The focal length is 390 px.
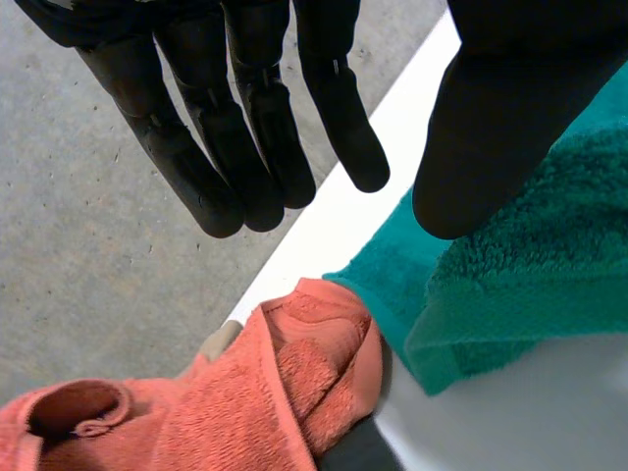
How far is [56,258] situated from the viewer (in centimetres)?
51.3

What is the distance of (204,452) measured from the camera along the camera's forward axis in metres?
0.191

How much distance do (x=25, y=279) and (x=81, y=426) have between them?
15.09 inches

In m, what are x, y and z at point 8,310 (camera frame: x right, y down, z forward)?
(-0.403, 0.094, 0.501)

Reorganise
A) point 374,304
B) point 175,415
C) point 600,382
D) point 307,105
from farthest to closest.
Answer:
point 307,105 → point 374,304 → point 175,415 → point 600,382

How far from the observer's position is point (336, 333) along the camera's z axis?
0.823 ft

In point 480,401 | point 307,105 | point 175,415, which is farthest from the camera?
point 307,105

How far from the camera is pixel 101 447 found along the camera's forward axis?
211 millimetres

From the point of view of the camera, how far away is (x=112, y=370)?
0.545 m

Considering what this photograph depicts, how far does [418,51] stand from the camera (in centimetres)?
70.3

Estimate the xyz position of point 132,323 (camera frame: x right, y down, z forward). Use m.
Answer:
(-0.262, 0.122, 0.551)

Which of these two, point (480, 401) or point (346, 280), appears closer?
point (480, 401)

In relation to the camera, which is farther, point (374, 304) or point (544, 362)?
point (374, 304)

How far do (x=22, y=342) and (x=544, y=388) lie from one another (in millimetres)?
603

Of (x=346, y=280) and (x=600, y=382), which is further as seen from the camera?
(x=346, y=280)

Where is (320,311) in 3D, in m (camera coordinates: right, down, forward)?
(0.004, 0.058, 0.308)

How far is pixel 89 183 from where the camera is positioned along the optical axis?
516mm

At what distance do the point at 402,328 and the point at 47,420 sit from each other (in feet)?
0.683

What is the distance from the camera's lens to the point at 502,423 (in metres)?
0.163

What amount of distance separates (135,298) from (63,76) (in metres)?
0.310

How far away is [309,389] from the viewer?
0.215 meters

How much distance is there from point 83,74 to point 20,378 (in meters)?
0.413

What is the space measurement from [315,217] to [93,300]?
332mm
